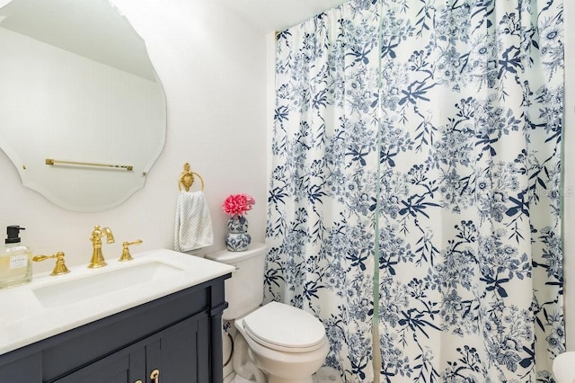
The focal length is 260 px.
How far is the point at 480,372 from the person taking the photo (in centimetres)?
128

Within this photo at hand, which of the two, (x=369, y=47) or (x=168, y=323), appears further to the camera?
(x=369, y=47)

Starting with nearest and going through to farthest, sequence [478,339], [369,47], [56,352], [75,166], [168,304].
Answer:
[56,352] < [168,304] < [75,166] < [478,339] < [369,47]

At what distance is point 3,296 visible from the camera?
0.77m

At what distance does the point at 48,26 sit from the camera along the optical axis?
3.30ft

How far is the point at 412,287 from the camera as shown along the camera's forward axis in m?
1.41

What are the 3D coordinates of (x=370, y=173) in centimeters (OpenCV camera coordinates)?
(49, -11, 155)

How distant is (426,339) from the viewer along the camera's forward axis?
4.47ft

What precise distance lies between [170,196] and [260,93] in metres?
1.03

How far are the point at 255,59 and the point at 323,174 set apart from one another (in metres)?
0.99

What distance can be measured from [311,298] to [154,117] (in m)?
1.41

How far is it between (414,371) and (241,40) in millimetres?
2245

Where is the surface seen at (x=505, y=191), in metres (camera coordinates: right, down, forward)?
(1.00, 0.00, 1.21)

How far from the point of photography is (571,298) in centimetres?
111

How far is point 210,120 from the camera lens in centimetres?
159

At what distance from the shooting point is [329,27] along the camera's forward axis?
5.63ft

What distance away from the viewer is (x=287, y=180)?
73.6 inches

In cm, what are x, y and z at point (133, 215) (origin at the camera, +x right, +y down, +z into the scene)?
(-72, 11, 124)

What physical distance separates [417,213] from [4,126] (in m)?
1.77

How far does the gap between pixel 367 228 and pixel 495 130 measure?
2.57ft

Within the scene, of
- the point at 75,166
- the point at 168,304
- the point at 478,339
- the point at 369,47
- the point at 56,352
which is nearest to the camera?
the point at 56,352

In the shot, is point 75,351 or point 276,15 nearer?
point 75,351

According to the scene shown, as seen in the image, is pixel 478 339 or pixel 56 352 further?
pixel 478 339
